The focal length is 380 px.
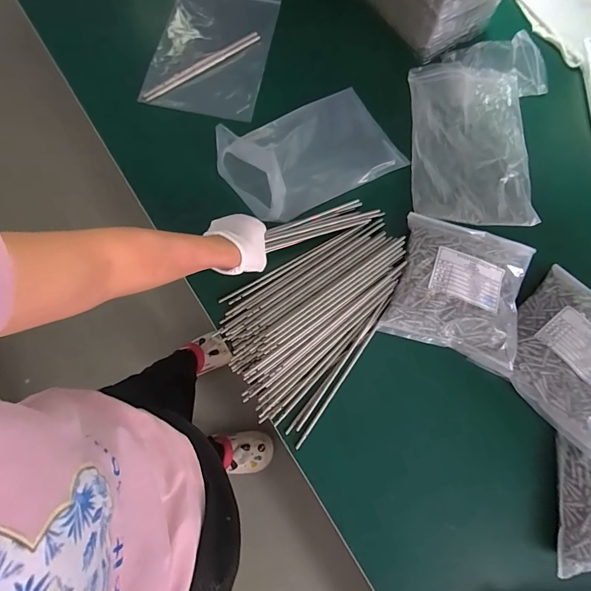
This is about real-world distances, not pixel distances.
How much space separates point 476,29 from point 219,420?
1168 mm

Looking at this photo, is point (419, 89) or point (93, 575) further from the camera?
point (419, 89)

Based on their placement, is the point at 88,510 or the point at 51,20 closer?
the point at 88,510

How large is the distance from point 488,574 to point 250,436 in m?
0.716

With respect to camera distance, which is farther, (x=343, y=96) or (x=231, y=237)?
(x=343, y=96)

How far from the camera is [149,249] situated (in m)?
0.354

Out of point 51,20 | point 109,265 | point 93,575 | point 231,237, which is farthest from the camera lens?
point 51,20

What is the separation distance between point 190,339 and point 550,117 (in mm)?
1021

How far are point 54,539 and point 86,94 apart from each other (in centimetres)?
164.3

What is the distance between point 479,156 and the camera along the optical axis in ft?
1.992

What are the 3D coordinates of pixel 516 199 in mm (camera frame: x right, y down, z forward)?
(349, -152, 588)

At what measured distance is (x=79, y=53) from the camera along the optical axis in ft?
4.315

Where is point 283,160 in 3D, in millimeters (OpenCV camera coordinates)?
(-19, -224, 615)

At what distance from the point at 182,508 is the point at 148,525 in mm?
62

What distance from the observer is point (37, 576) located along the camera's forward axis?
18.8 cm

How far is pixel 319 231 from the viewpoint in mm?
577

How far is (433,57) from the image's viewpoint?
66.1 centimetres

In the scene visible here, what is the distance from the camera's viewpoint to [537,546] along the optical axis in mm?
495

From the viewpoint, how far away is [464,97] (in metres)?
0.638

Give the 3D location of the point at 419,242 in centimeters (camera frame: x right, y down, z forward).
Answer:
(18.2, -7.9, 55.4)

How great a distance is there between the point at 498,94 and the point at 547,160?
16.7 centimetres

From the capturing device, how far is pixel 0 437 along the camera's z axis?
7.54 inches

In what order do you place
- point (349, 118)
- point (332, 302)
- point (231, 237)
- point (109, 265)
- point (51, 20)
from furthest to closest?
point (51, 20) → point (349, 118) → point (332, 302) → point (231, 237) → point (109, 265)
